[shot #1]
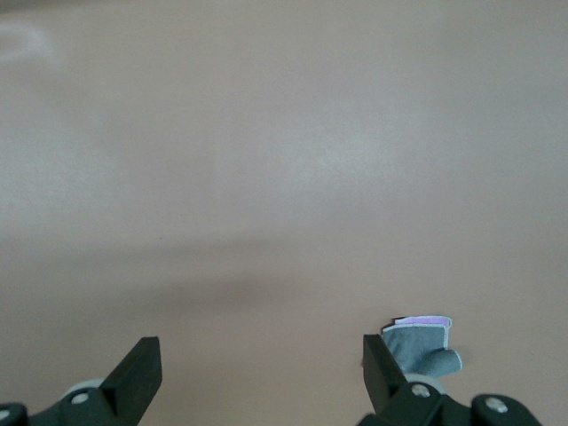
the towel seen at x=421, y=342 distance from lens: 64.6 centimeters
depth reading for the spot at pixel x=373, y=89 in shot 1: 62.8 centimeters
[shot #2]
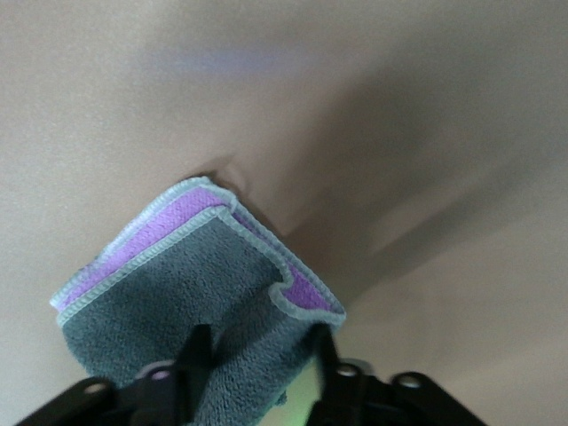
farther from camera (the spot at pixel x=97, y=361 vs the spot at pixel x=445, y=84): The spot at pixel x=97, y=361
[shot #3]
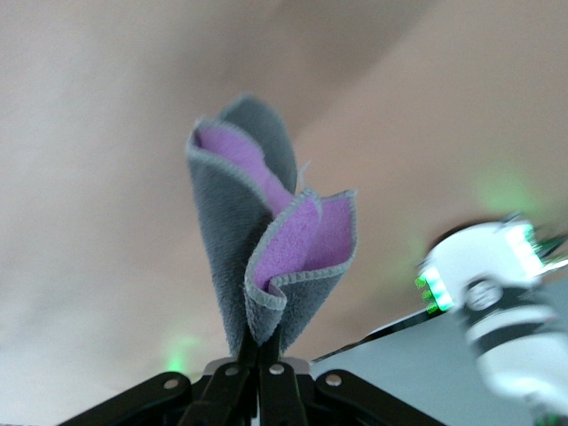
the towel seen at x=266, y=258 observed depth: 14.0 centimeters
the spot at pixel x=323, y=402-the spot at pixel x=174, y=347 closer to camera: The spot at pixel x=323, y=402
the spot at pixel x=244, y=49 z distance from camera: 33.6 centimeters
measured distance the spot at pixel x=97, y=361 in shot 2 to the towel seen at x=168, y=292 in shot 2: 4.8 centimeters
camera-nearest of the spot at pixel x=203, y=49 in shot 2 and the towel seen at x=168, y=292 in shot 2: The spot at pixel x=203, y=49 in shot 2
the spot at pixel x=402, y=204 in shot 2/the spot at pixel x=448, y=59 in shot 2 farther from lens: The spot at pixel x=402, y=204 in shot 2
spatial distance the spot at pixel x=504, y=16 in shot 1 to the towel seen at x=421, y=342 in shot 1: 61.8 centimeters
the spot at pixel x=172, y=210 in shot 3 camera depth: 49.3 centimeters
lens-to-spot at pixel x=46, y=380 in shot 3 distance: 95.4 centimeters
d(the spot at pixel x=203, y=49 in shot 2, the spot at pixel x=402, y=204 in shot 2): 9.9 centimeters
